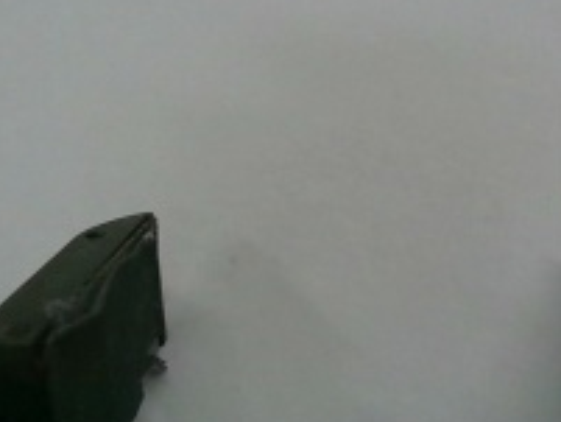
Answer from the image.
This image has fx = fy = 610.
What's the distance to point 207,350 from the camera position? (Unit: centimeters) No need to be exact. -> Estimated at 11 centimeters.
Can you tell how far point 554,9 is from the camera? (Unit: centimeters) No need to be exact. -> It's about 14 centimeters away.
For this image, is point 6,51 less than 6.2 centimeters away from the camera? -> No
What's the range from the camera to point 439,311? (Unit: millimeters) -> Its depth is about 108 millimeters.
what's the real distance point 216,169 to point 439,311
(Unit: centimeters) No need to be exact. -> Around 5 centimeters.
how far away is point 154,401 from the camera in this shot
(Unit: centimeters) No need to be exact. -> About 11 centimeters from the camera.
